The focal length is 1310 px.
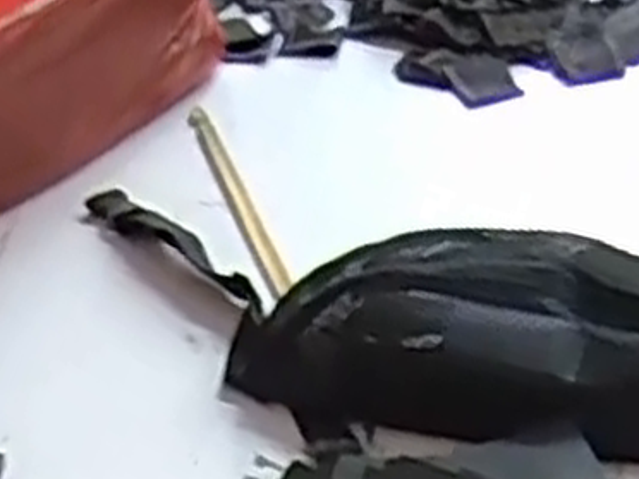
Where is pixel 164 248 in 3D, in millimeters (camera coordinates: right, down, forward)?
(-102, 5, 859)

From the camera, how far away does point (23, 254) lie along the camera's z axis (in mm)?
886

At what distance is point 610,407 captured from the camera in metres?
0.694

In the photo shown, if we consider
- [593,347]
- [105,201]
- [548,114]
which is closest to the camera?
[593,347]

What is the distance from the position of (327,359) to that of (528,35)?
0.431m

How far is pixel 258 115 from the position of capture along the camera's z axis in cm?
109.7

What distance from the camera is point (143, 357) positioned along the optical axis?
79.8 cm

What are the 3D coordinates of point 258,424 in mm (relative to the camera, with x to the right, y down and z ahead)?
(-34, 103, 738)

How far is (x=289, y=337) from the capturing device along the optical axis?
762 mm

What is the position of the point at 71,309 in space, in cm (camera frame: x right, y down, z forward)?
(-15.7, 4.4, 83.4)

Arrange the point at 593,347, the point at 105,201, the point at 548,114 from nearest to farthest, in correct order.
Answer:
the point at 593,347 → the point at 105,201 → the point at 548,114

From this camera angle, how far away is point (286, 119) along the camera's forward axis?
1.090 metres

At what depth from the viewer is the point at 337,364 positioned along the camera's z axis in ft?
2.416

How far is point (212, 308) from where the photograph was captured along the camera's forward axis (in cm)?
81.9

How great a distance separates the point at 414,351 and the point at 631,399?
11.7cm

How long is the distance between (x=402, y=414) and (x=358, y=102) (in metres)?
0.397

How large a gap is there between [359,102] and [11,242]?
0.315 meters

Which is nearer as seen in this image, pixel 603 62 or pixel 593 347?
pixel 593 347

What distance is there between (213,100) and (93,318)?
30.0 centimetres

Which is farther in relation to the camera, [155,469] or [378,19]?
[378,19]

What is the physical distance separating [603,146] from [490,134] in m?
0.091

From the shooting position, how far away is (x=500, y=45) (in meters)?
1.051

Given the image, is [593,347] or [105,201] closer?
[593,347]
